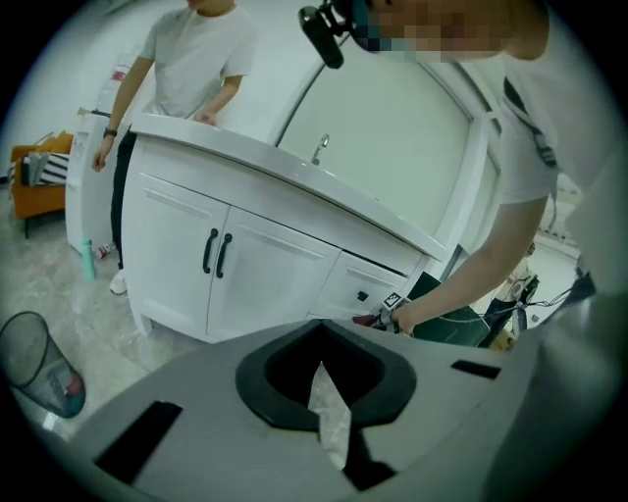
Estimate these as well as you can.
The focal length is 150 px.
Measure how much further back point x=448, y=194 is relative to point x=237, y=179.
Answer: Point x=448, y=194 is farther by 83.0 centimeters.
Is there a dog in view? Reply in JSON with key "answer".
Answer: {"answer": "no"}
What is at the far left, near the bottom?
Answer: A mesh trash bin
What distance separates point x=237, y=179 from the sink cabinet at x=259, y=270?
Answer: Just about 21.9 centimeters.
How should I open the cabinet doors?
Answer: Grip a black handle and pull the door gently outward, keeping clear of anyone nearby.
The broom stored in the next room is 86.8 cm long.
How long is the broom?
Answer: The broom is 86.8 cm long.
